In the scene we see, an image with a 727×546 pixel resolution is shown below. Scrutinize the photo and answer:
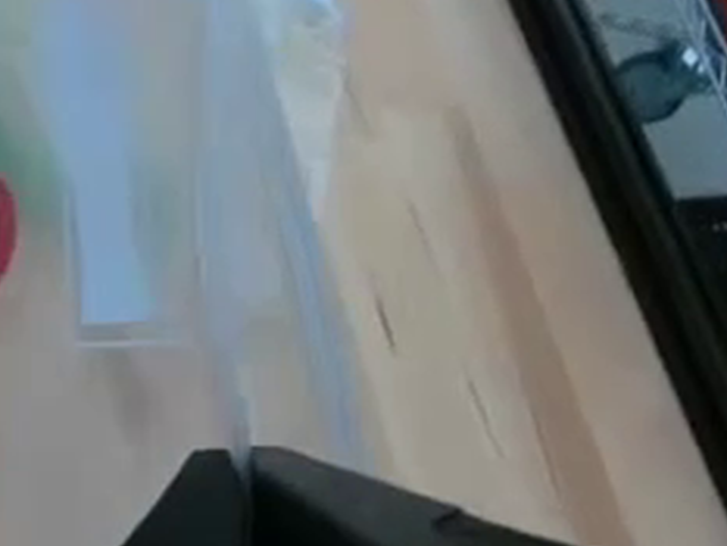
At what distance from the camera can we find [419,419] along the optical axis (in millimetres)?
329

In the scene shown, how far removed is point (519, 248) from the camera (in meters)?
0.397

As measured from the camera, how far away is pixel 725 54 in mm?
1389

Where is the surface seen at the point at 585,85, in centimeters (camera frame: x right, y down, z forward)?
(8.7, -7.6, 44.6)

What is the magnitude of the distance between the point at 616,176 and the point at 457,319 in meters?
0.114

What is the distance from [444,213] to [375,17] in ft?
0.291

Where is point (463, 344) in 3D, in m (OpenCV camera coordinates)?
(0.031, 0.024, 0.356)

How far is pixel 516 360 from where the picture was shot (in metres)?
0.368

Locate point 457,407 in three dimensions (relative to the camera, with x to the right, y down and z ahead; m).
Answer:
(0.028, 0.044, 0.341)

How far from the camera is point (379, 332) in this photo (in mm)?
336

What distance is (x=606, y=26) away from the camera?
1705 millimetres

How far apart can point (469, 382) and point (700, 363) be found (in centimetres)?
10.7

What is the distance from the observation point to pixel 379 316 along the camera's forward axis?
1.111 ft

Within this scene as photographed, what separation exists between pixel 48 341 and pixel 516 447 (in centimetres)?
16.3

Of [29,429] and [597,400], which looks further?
[597,400]

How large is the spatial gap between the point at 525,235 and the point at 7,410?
0.221 meters

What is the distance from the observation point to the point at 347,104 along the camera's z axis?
37.9cm

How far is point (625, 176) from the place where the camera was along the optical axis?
17.05 inches
